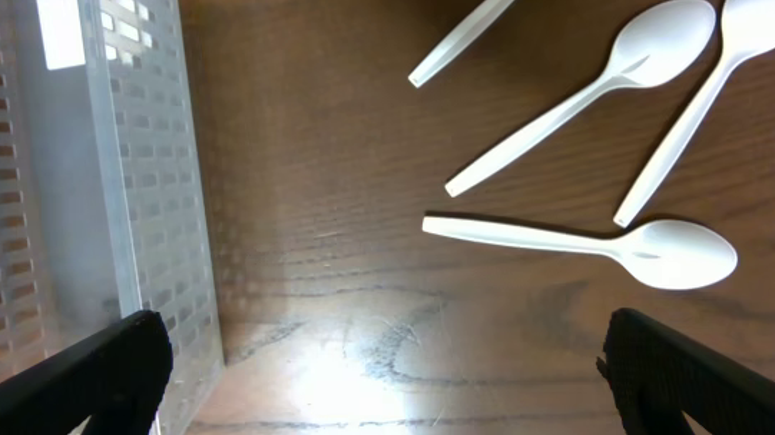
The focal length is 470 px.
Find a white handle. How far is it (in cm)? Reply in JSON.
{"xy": [671, 149], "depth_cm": 24.4}
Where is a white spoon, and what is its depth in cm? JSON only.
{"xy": [676, 256], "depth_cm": 24.6}
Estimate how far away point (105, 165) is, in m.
0.180
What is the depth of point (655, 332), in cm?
8.0
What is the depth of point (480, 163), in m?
0.253
